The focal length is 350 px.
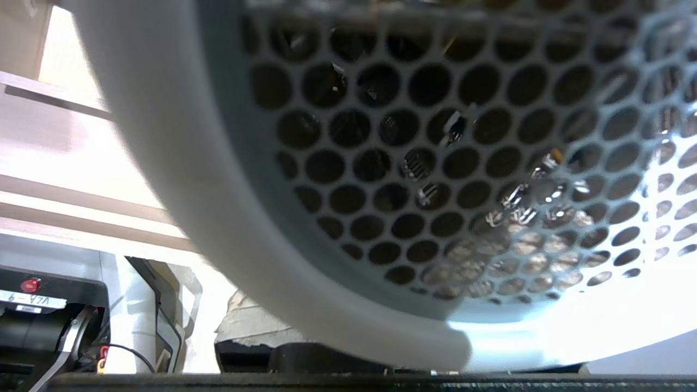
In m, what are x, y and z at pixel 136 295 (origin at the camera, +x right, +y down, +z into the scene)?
(-0.439, 0.205, 0.712)

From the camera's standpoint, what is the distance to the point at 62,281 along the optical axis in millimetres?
664

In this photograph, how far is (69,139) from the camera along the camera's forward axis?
610 millimetres

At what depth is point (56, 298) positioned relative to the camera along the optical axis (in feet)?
2.165

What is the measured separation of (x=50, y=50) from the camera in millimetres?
596

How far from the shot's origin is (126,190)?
2.117 feet

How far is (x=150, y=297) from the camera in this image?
29.27 inches

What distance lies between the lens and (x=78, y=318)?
2.322ft

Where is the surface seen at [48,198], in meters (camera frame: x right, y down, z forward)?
(-0.534, 0.004, 0.611)

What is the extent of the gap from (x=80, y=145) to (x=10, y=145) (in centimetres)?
10.3

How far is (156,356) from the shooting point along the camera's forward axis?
77.7 cm

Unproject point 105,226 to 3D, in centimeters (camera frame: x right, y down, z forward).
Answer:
(-41.3, 5.1, 58.2)

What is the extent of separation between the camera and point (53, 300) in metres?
0.654
